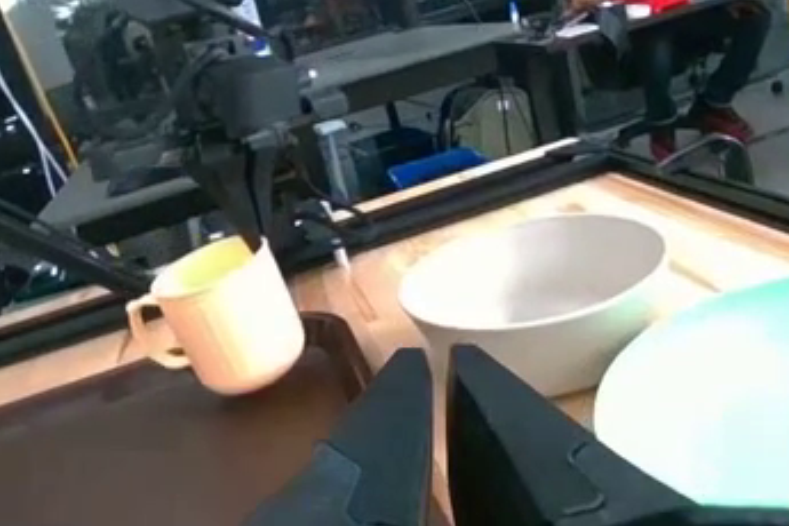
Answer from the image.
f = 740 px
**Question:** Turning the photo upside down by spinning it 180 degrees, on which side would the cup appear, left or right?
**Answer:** Right.

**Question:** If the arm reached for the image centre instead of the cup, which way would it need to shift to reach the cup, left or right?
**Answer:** Left.

